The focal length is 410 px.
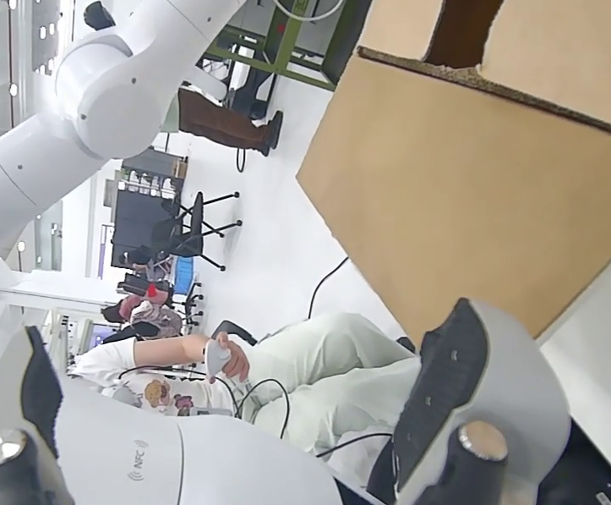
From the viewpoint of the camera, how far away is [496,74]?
21.8 centimetres

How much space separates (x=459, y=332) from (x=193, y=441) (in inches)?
13.05

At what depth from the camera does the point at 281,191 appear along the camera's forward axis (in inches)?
116.83

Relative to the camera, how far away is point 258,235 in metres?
3.249

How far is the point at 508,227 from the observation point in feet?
0.660

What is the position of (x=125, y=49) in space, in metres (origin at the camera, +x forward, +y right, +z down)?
(0.400, -0.181, -0.203)

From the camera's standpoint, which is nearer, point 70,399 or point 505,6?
point 505,6

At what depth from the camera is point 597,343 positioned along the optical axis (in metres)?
0.315

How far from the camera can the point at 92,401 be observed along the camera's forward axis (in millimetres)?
335

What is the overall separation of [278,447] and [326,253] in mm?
1764

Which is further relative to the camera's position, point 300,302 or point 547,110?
point 300,302

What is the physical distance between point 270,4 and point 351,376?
5.517 ft

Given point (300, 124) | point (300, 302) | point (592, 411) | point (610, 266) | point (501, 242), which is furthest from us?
point (300, 124)

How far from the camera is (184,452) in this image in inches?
13.25

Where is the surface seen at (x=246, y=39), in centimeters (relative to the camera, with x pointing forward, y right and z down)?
(193.1, -28.5, -97.3)

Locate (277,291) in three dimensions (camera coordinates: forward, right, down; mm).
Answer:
(2639, -208, 255)

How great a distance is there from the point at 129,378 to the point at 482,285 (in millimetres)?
1154

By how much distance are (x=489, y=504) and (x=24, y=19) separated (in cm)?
768.9

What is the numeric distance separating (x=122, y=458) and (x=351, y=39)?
1.869 meters

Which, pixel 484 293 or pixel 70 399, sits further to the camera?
pixel 70 399

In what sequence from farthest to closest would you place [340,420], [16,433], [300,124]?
[300,124], [340,420], [16,433]

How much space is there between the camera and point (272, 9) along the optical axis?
6.122 ft

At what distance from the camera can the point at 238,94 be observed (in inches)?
128.49
